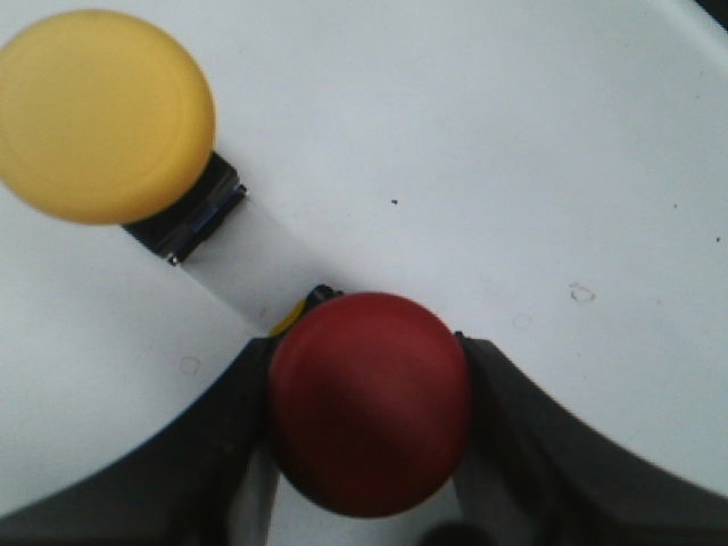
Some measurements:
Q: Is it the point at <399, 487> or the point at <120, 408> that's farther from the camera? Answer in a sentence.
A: It's the point at <120, 408>.
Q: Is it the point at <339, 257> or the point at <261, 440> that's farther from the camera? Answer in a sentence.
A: It's the point at <339, 257>.
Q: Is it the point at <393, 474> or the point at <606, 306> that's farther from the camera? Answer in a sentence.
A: It's the point at <606, 306>.
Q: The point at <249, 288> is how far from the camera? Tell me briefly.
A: Looks like 0.171 m.
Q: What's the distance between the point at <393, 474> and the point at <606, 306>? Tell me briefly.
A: Estimated: 0.124 m.
